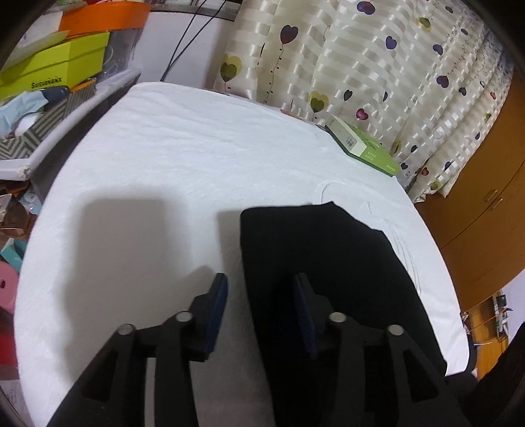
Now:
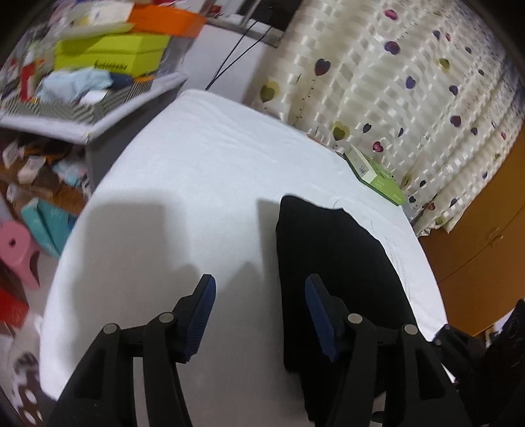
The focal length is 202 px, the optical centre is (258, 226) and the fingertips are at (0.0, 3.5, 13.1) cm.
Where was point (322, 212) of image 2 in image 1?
[305, 212]
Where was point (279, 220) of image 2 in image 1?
[242, 237]
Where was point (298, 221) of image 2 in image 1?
[271, 231]
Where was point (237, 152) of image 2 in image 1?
[187, 148]
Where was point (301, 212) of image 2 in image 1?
[274, 221]
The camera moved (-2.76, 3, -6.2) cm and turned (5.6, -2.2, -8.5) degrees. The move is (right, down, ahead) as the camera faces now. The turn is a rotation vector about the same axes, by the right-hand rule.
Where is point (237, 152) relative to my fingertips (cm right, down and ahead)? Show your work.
Match in image 1: (187, 148)
Lens distortion: too large to triangulate
Depth ≈ 27.9 cm
Right of the camera ≈ -3.2 cm
Down from the camera ≈ -10.7 cm
Offset = (right, down, depth) - fingertips = (-3.2, -10.7, 27.9) - (0.0, 3.5, 13.1) = (-3.2, -14.2, 14.8) cm
If I closed now, would that point be between the fingertips? no
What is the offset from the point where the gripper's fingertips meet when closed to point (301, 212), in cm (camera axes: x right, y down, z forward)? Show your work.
Match in image 1: (274, 221)
Lens distortion: small
Without the rotation = (274, 221) rotated by (-5.6, 2.2, 8.5) degrees = (281, 244)
Shift in y = 244 - 212 = 32 px
Pixels from centre = 244 - 226 = 18 px
Depth = (focal length × move down - pixels from centre × move ahead) / shift = (202 × 3 - 18 × (-6.2)) / 32 = (606 - (-111.6)) / 32 = 717.6 / 32 = 22.4 cm
Right of the camera = (x - centre x) × depth / focal length = (301 - 258) × 22.4 / 202 = 4.8 cm
Down from the camera = (y - centre y) × depth / focal length = (212 - 226) × 22.4 / 202 = -1.6 cm
Offset = (right, down, depth) - fingertips = (4.8, -1.6, 22.4) - (0.0, 3.5, 13.1) = (4.8, -5.1, 9.3) cm
If I closed now, would that point be between the fingertips? no
